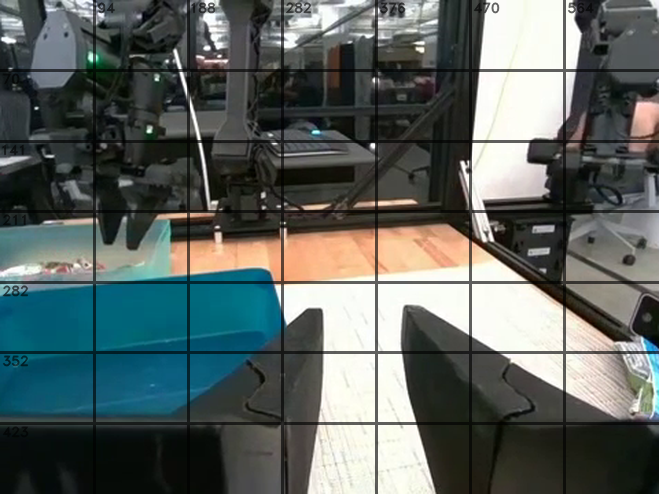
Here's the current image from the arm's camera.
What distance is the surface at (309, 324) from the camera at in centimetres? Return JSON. {"answer_cm": 9.2}
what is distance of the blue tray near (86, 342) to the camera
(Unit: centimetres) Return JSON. {"answer_cm": 43.4}
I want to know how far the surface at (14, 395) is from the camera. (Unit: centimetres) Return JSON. {"answer_cm": 37.4}
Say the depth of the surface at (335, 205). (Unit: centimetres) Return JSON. {"answer_cm": 84.2}
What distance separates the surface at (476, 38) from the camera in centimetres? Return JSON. {"answer_cm": 76.4}
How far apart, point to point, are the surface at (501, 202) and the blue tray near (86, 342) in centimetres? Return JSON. {"answer_cm": 77.2}
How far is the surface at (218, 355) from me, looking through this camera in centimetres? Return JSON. {"answer_cm": 43.3}
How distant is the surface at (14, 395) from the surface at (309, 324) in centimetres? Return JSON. {"answer_cm": 40.4}
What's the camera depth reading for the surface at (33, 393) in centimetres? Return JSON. {"answer_cm": 38.1}
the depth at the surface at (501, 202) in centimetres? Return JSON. {"answer_cm": 90.0}
